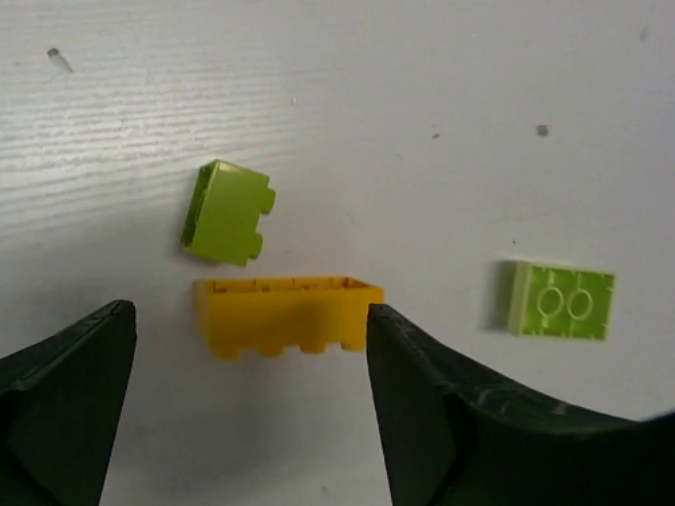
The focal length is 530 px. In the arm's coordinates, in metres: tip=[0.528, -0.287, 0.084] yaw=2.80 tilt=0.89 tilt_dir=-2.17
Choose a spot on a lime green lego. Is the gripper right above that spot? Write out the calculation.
Lime green lego: at (231, 197)
Going straight down, the gripper lands at: (227, 303)
Gap right in the picture ≈ 0.002 m
Gap up in the picture ≈ 0.036 m
Picture right, in the arm's axes = (cos(yaw), sin(yaw)) = (cos(2.80), sin(2.80)) = (-0.942, 0.335)
Picture up, in the arm's axes = (-sin(yaw), cos(yaw)) = (-0.335, -0.942)
Move = gap right × picture right + gap up × picture up = 0.002 × (-0.942, 0.335) + 0.036 × (-0.335, -0.942) = (-0.014, -0.033) m
Target = tip + move = (0.528, -0.287) + (-0.014, -0.033) = (0.514, -0.320) m
Distance to move = √((-0.014)² + (-0.033)²) = 0.036 m
Lined up (within 0.02 m)? 0.036 ≥ 0.02, so no
